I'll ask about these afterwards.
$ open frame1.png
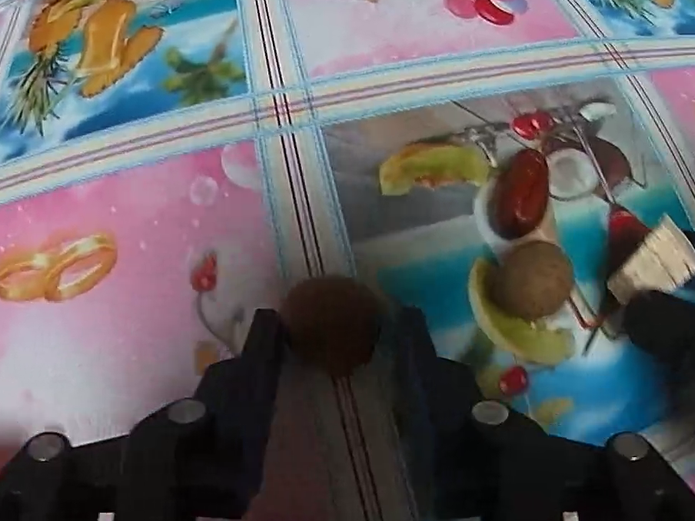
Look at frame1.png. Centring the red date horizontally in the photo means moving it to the left.
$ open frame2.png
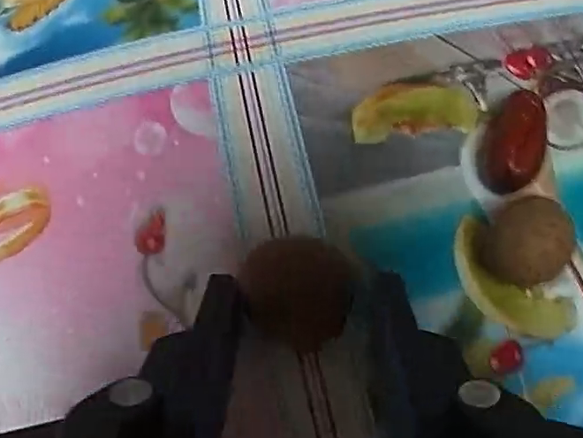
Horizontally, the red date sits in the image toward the right.
